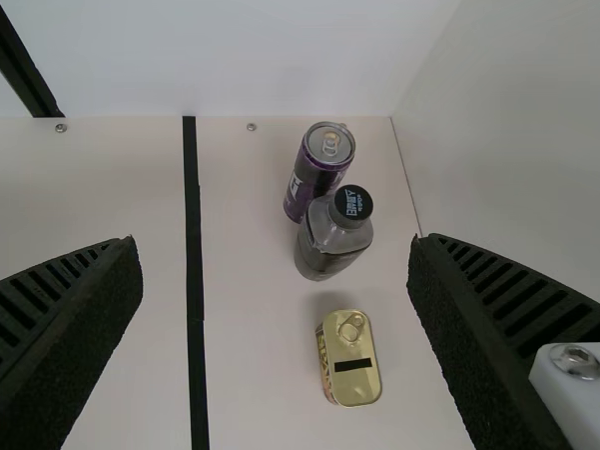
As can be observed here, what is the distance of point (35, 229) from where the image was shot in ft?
1.538

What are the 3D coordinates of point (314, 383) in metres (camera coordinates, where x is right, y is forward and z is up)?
(0.017, 0.455, -0.183)

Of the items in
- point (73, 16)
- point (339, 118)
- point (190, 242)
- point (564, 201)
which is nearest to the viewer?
point (564, 201)

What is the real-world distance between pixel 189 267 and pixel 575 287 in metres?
0.401

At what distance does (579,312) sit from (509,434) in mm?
28

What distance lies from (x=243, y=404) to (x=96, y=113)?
42.6 centimetres

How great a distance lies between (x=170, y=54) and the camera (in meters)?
0.464

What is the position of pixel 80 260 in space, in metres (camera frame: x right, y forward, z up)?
(-0.053, 0.095, -0.009)

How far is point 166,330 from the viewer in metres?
0.450

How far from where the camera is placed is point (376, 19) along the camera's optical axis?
455 mm

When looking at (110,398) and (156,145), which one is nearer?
(110,398)

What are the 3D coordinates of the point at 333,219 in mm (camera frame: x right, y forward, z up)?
(32, 370, 5)

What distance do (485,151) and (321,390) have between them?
32.5 centimetres

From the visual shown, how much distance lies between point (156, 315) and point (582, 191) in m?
0.441

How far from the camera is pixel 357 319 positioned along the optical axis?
44.4cm

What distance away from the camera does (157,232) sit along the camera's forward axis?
0.493m

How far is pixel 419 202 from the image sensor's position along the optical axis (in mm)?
564

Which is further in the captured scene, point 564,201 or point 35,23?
point 35,23

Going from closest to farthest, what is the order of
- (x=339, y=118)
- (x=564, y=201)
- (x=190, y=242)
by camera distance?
(x=564, y=201) < (x=190, y=242) < (x=339, y=118)

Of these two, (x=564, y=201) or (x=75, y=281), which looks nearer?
(x=75, y=281)

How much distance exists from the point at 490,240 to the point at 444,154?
0.430ft

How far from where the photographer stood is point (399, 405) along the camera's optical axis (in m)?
0.462

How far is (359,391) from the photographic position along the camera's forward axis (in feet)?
1.362
